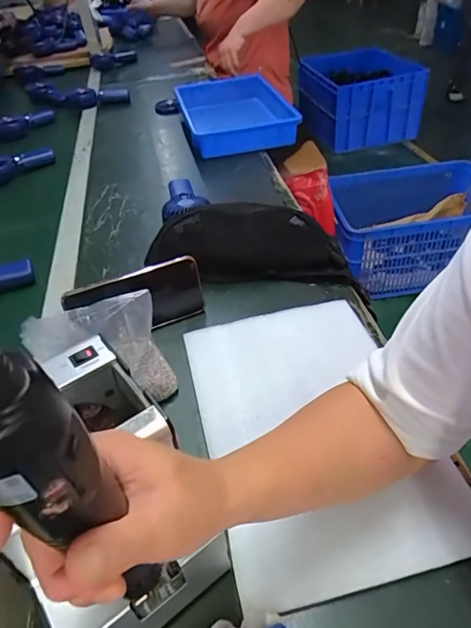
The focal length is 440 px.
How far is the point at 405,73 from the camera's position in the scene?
2.315 meters

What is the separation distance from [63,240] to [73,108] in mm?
684

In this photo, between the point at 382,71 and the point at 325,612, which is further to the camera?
the point at 382,71

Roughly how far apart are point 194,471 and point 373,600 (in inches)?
8.67

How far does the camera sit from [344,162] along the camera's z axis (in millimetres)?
2332

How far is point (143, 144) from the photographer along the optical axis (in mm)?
1080

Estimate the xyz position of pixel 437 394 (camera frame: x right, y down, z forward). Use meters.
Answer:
(0.148, 0.059, 0.320)

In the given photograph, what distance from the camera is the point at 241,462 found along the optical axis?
268 millimetres

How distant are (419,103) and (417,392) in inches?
99.79

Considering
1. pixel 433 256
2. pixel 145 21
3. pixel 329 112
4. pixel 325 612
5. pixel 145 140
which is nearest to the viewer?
pixel 325 612

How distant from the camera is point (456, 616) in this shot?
0.334m

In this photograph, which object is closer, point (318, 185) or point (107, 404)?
point (107, 404)

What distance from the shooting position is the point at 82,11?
71.43 inches

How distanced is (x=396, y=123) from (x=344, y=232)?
1297 millimetres

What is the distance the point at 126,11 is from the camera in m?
2.091

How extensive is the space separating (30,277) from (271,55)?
1125 millimetres

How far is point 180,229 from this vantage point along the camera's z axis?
0.630 m

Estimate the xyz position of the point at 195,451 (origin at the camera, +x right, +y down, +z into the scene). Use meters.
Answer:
(-0.041, 0.140, 0.450)

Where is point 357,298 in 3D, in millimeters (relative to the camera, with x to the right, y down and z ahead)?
(167, -21, 601)

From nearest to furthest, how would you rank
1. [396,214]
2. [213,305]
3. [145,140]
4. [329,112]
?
[213,305], [145,140], [396,214], [329,112]

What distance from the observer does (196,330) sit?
0.558 metres

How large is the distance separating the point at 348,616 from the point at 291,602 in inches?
1.75
